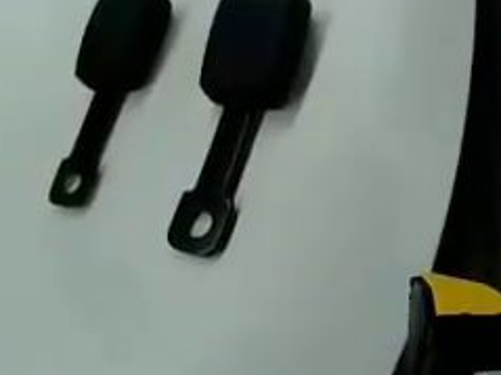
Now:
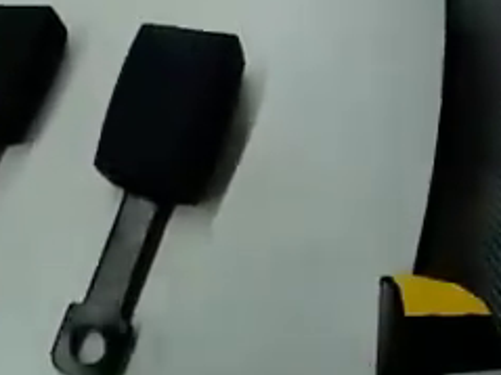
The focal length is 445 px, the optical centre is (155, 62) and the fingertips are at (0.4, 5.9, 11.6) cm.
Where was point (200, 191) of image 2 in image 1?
[284, 97]
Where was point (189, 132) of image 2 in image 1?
[269, 51]
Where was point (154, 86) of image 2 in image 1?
[240, 25]
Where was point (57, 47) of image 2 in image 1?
[164, 17]
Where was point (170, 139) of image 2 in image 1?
[255, 57]
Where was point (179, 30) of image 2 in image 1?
out of view
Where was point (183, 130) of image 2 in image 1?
[264, 50]
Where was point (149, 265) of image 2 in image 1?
[246, 158]
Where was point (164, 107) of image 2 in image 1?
[249, 37]
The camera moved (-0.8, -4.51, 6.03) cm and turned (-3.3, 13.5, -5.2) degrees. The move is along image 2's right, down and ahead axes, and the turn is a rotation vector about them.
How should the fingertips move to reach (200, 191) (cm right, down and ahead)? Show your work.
Match in image 1: (284, 97)
Lens distortion: small
Without the rotation = (284, 97) rotated by (3.3, -13.5, 5.2) degrees = (173, 77)
Disparity in y = 77 - 191 = -114 px
Pixels from centre = 77 - 62 = 15 px
Depth = (focal length * move down - pixels from centre * move ahead) / disparity = (445 * (-4.51) - 15 * 6.03) / (-114) = (-2006.95 - 90.45) / (-114) = -2097.4 / (-114) = 18.4 cm
Right of the camera ~ 1.9 cm
Down from the camera ~ 5.5 cm
From the fingertips = (right, down, depth) - fingertips = (1.9, 5.5, 18.4) - (0.4, 5.9, 11.6) = (1.5, -0.4, 6.8) cm
Between the fingers? no
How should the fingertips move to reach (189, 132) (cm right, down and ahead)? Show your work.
Match in image 1: (269, 51)
Lens distortion: small
Without the rotation = (269, 51) rotated by (3.3, -13.5, 5.2) degrees = (164, 31)
Disparity in y = 31 - 132 = -101 px
Pixels from centre = 31 - 62 = -31 px
Depth = (focal length * move down - pixels from centre * move ahead) / disparity = (445 * (-4.51) - (-31) * 6.03) / (-101) = (-2006.95 - (-186.93)) / (-101) = -1820.02 / (-101) = 18.0 cm
Right of the camera = (x - centre x) * depth / focal length = (189 - 155) * 18.0 / 445 = 1.4 cm
Down from the camera = (y - centre y) * depth / focal length = (132 - 62) * 18.0 / 445 = 2.8 cm
From the fingertips = (right, down, depth) - fingertips = (1.4, 2.8, 18.0) - (0.4, 5.9, 11.6) = (1.0, -3.1, 6.4) cm
Between the fingers? no
